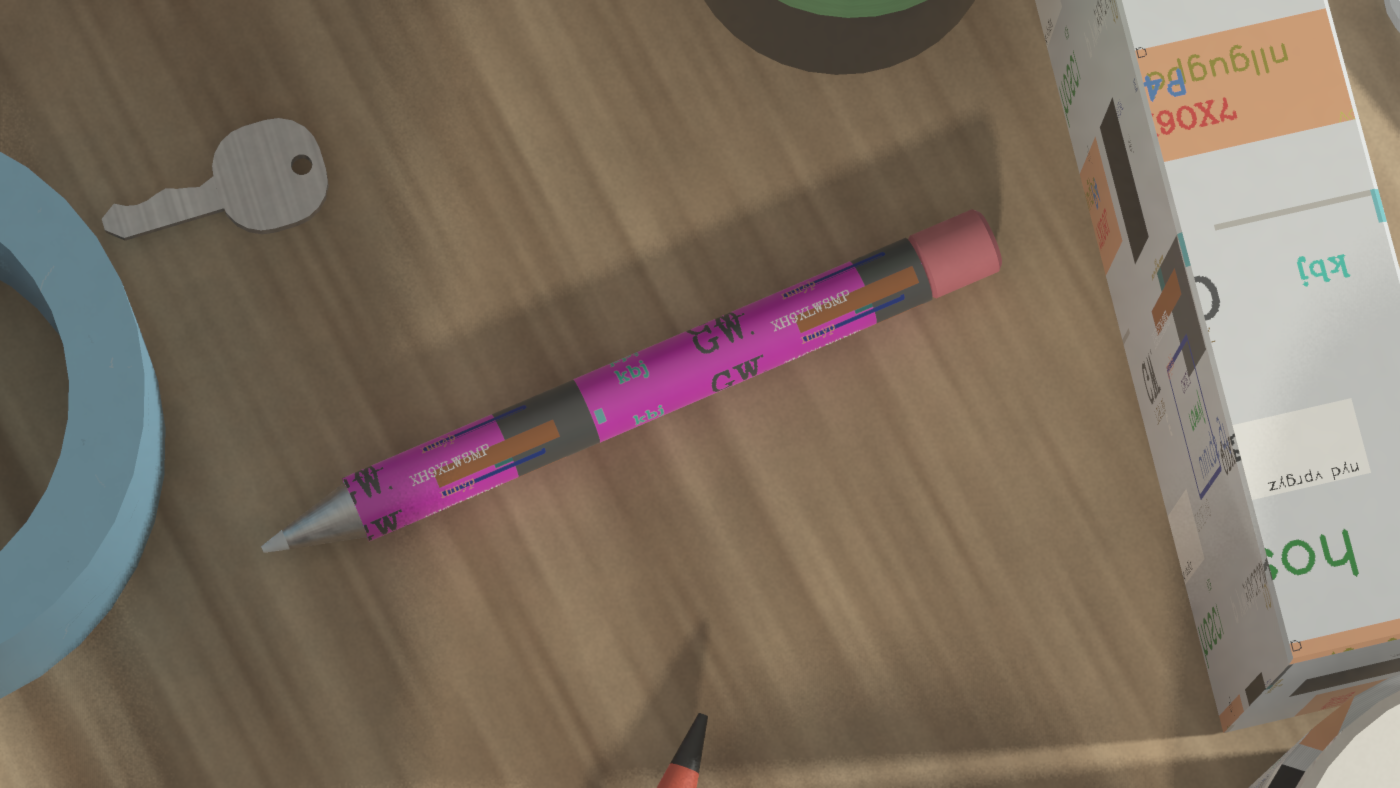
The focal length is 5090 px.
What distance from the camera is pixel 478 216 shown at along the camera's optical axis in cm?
95.2

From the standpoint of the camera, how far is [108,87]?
95.5 centimetres

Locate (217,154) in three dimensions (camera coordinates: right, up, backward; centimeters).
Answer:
(-9.0, 4.5, -95.0)

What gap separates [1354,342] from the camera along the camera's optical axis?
862mm

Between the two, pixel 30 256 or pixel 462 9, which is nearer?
pixel 30 256

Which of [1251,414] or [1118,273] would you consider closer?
[1251,414]

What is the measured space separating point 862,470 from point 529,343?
6.6 centimetres

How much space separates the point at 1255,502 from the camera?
85.6 cm

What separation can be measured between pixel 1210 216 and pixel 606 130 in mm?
140

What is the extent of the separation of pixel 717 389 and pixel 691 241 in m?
0.031

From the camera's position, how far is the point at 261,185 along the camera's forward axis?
94.9cm

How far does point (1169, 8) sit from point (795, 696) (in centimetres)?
15.1

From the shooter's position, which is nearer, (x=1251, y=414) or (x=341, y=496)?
(x=1251, y=414)

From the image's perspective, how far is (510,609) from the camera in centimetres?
93.7

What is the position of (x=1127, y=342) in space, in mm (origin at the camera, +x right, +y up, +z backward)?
(79, 10, -944)

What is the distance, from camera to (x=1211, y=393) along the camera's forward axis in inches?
34.13

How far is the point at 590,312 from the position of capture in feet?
3.113

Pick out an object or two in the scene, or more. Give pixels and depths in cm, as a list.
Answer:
- marker (649,383): 93.4 cm
